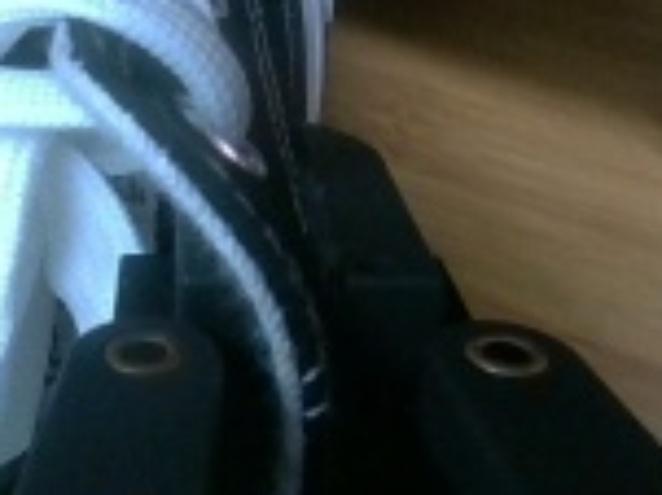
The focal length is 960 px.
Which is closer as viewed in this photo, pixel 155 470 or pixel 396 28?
pixel 155 470

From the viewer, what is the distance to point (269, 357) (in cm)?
8.2

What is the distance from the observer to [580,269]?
6.84 inches

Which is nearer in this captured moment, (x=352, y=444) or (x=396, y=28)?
(x=352, y=444)

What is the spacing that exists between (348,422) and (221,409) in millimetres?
18

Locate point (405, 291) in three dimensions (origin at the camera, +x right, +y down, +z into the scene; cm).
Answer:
(0.6, 0.4, 8.3)

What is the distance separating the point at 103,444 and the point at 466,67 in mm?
147

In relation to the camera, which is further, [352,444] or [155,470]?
[352,444]

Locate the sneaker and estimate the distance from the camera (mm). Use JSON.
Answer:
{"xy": [15, 142], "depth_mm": 89}

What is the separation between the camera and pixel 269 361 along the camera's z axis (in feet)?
0.268

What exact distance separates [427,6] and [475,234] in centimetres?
5.6

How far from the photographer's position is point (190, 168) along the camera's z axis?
81mm

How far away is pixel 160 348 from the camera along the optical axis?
0.247 feet

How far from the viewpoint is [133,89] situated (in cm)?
8.5

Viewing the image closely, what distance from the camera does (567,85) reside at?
0.194 meters

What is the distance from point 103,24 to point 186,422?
0.134 feet

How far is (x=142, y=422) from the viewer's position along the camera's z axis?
0.217 ft

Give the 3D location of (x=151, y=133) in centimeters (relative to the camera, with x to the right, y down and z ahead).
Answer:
(-1.6, -1.0, 8.2)
